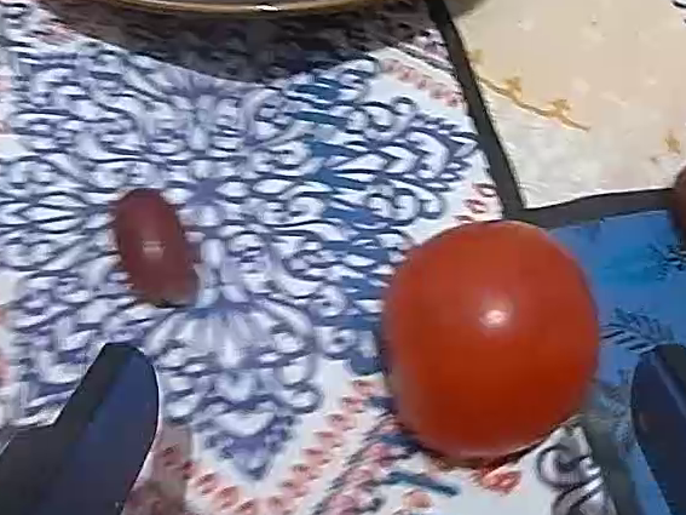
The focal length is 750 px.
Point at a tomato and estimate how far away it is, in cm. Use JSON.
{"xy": [491, 337], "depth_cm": 13.7}
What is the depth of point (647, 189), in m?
0.207
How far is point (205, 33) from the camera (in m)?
0.217
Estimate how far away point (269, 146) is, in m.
0.200
